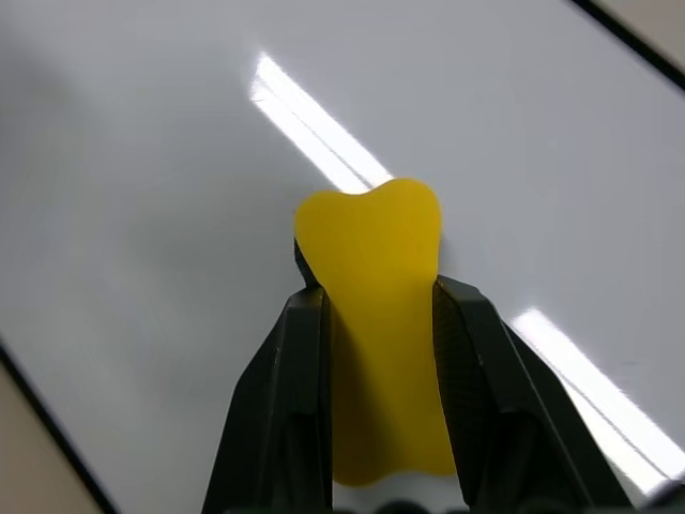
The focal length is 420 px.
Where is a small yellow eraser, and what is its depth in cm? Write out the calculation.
Location: (369, 245)
Edges: (364, 193), (396, 470)
Size in the image = √((396 − 364)² + (470 − 193)²) = 279 px
Physical size ≈ 6.1 cm
Depth = focal length × physical size ÷ size in the image = 420 × 6.1 ÷ 279 = 9.2 cm
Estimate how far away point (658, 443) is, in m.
0.107
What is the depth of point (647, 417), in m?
0.108
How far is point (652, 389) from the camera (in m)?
0.108
